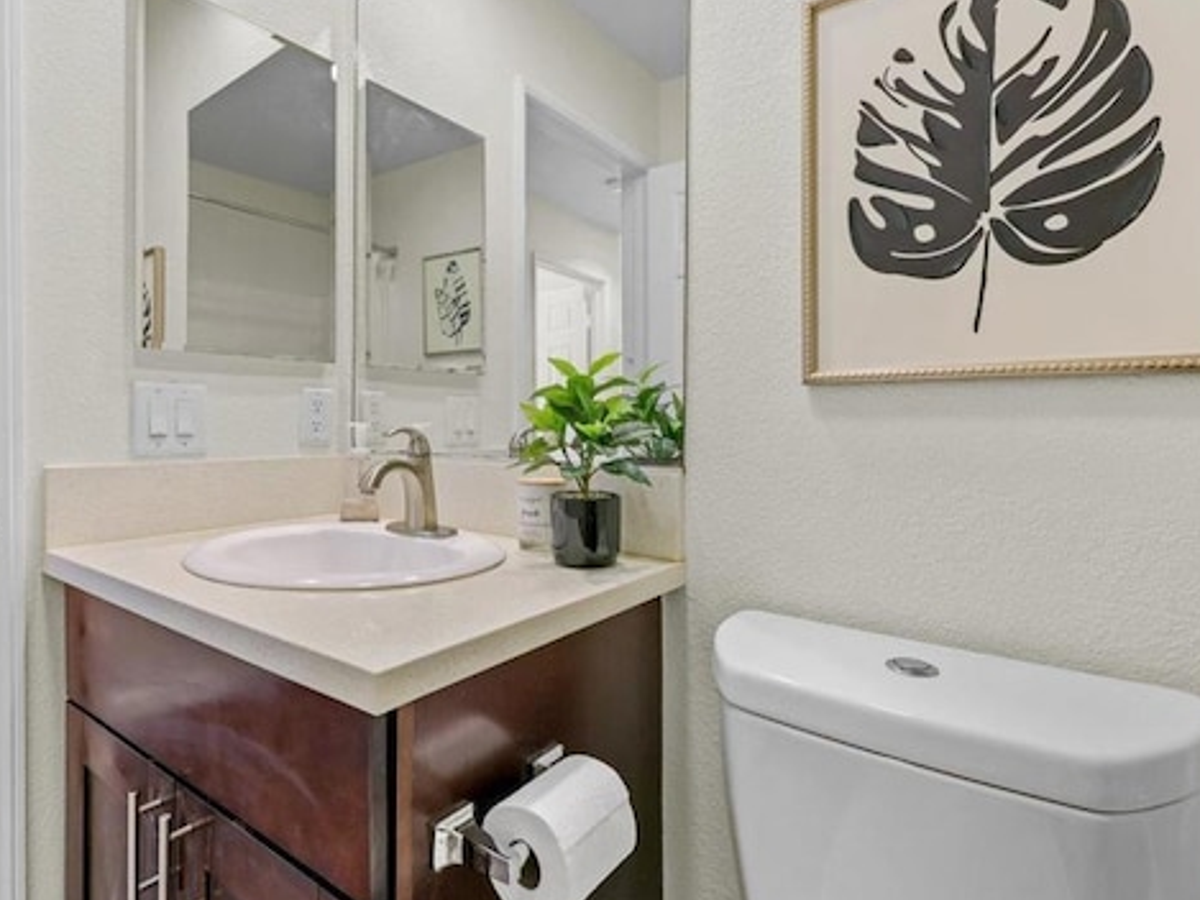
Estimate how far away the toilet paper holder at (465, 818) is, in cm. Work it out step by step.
Edges: (431, 842), (565, 752)
True size: about 15.4 cm
Size in the image = sqrt((565 - 431)^2 + (842 - 752)^2) = 161 px
Focal length: about 720 px
Depth = focal length * true size / size in the image = 720 * 15.4 / 161 = 68.9 cm
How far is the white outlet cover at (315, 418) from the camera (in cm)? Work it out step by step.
Edges: (317, 387), (316, 451)
True size: about 13.2 cm
Size in the image = sqrt((317 - 316)^2 + (451 - 387)^2) = 64 px
Depth = focal length * true size / size in the image = 720 * 13.2 / 64 = 148.5 cm
